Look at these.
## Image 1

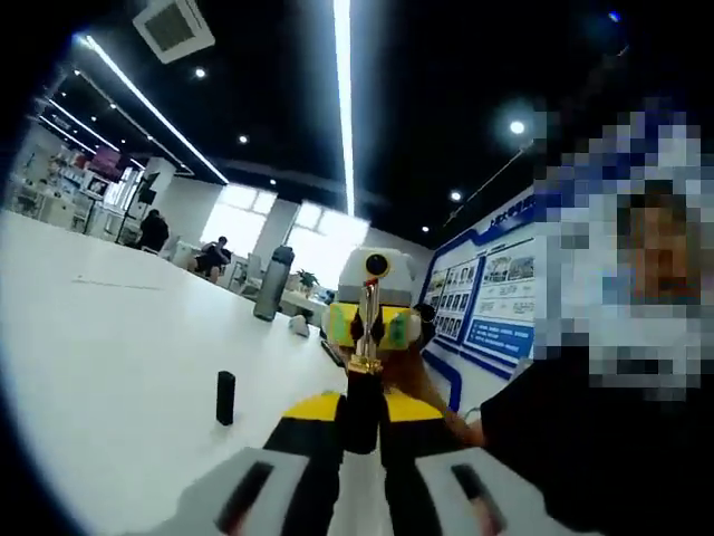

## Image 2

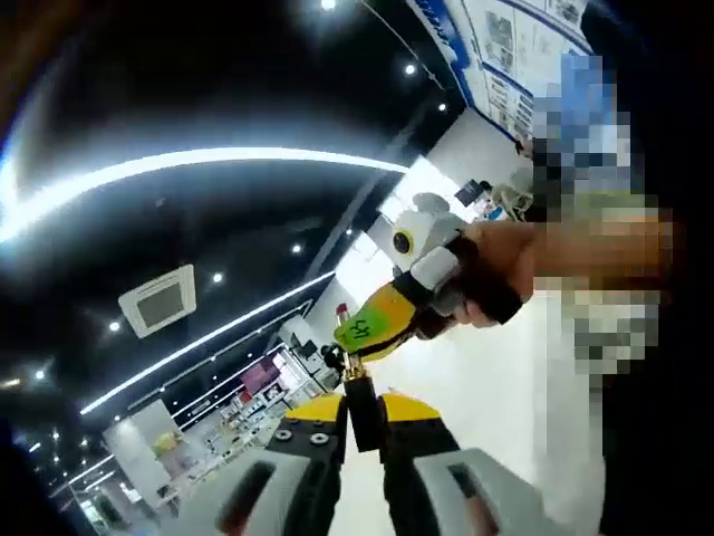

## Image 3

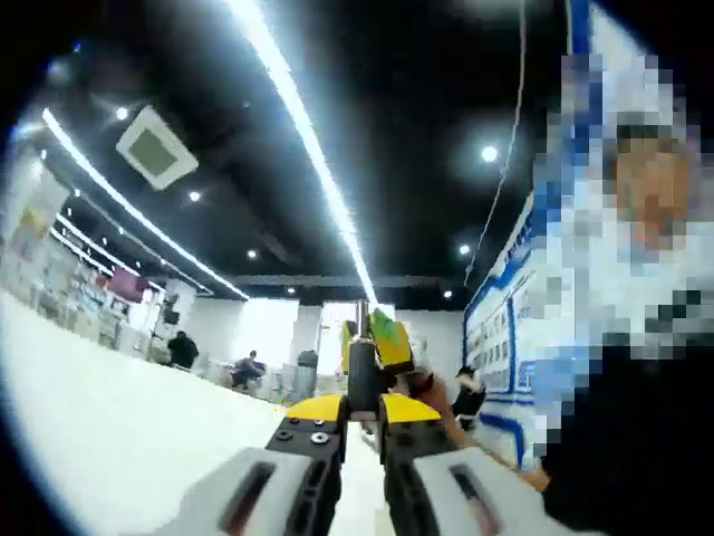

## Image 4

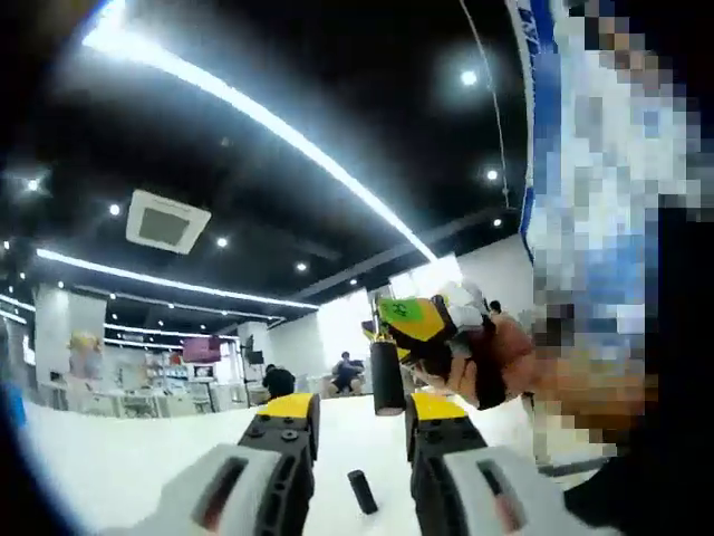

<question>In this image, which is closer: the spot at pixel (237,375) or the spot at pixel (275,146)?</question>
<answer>the spot at pixel (275,146)</answer>
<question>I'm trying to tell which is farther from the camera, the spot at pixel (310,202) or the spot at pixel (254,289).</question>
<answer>the spot at pixel (254,289)</answer>
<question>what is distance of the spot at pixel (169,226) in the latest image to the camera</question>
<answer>178.0 cm</answer>
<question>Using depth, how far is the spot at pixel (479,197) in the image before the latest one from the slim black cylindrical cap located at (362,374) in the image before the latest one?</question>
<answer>275.5 cm</answer>
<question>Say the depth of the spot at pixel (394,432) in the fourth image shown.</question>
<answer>39.7 cm</answer>
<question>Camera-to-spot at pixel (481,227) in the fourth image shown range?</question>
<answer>402.4 cm</answer>
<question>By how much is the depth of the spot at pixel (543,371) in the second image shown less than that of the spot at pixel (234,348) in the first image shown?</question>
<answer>18.4 cm</answer>
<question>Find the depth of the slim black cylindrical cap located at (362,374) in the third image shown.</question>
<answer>11.8 cm</answer>
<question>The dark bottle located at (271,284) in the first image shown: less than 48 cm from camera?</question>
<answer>nope</answer>
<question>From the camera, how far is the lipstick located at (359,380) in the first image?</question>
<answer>10.3 cm</answer>
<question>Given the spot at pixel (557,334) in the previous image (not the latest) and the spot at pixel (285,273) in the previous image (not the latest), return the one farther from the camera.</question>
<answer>the spot at pixel (285,273) in the previous image (not the latest)</answer>
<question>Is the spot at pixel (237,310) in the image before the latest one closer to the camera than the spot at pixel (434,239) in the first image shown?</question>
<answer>nope</answer>
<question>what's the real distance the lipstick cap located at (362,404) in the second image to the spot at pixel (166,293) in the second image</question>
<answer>264.3 cm</answer>
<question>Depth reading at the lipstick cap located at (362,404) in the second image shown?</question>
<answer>10.0 cm</answer>
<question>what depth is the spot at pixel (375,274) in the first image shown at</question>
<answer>24.7 cm</answer>
